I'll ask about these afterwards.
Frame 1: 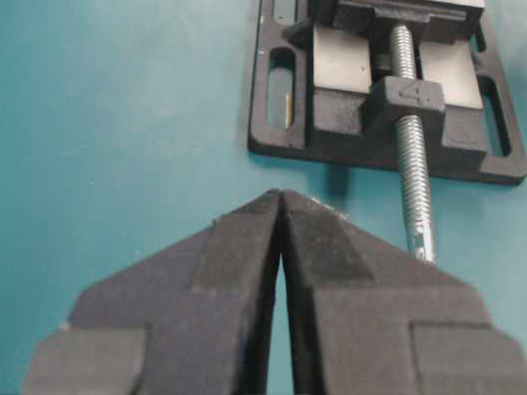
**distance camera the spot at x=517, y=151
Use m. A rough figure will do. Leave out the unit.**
0.38

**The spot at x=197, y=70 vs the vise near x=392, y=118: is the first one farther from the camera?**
yes

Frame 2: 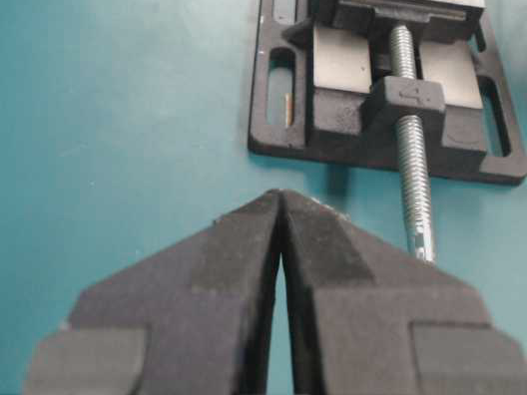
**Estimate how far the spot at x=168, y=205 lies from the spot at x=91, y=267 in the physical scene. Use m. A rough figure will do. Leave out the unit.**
0.05

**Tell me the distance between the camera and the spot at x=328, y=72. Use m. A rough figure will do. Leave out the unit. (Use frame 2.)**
0.37

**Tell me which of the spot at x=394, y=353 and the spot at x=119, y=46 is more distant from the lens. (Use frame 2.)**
spot at x=119, y=46

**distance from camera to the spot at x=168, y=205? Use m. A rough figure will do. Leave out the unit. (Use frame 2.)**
0.33

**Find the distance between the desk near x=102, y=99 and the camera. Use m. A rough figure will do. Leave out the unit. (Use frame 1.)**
0.37

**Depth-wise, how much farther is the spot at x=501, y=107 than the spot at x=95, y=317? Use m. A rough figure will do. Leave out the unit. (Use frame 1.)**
0.32

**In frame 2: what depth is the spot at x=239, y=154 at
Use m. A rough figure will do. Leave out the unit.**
0.36

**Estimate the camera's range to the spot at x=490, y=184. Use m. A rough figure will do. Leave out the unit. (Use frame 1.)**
0.37

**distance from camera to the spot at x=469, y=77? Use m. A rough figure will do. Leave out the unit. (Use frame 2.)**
0.38

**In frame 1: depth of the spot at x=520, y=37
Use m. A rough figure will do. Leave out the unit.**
0.47

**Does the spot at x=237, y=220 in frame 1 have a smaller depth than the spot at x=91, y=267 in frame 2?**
yes

